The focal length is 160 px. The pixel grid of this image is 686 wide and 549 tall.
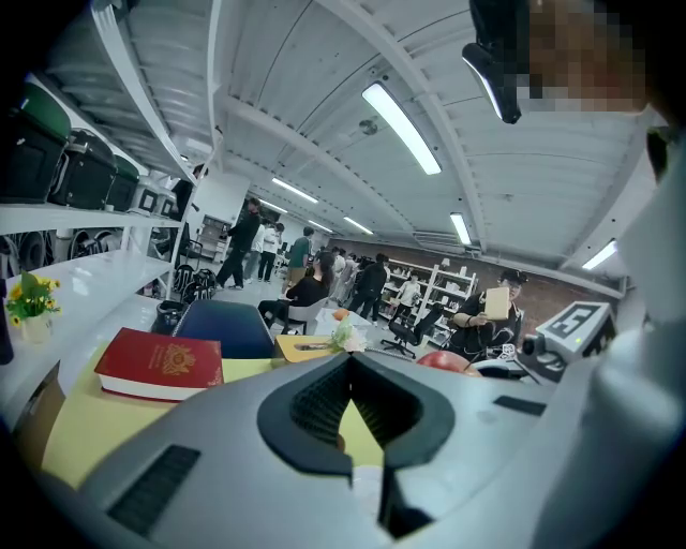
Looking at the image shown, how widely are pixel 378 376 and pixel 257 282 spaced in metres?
4.309

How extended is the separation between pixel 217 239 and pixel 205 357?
5106 millimetres

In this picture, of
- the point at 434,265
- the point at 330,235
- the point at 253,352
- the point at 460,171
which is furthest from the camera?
the point at 330,235

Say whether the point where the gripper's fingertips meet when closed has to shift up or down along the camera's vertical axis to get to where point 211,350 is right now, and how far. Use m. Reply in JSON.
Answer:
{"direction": "down", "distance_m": 0.139}

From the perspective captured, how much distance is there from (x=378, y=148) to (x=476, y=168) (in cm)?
134.3

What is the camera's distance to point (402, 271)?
4.635m

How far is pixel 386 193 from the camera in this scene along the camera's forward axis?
309.7cm

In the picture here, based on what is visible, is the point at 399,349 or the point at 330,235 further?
the point at 330,235

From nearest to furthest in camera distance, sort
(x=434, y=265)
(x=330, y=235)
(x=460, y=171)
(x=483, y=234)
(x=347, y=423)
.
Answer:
(x=347, y=423) → (x=460, y=171) → (x=483, y=234) → (x=434, y=265) → (x=330, y=235)

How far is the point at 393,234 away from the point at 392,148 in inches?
124.52

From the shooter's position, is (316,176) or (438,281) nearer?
(316,176)

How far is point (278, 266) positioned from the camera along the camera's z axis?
5378 mm

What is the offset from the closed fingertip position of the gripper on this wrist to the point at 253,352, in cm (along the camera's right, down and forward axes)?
(-37.9, 26.4, 45.3)

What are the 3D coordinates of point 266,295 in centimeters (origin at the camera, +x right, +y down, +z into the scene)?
(-162.4, 44.9, 310.2)

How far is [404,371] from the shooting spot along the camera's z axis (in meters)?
0.072

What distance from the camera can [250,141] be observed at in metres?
2.381

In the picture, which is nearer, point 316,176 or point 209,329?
point 209,329

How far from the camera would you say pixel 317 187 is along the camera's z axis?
376.4 centimetres

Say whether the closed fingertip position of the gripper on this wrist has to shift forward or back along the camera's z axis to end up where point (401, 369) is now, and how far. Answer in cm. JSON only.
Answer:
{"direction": "back", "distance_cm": 3.5}

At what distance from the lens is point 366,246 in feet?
18.717

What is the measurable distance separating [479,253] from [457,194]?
1.937m

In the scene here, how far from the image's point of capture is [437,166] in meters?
1.439

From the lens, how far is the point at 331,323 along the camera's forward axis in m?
1.938

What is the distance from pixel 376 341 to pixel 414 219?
9.768ft

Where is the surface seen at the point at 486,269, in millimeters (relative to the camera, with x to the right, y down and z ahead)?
(3386, -93, 3197)

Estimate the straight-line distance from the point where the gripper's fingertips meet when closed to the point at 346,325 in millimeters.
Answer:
367

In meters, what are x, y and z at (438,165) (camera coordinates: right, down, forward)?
(1.012, -1.176, 1.428)
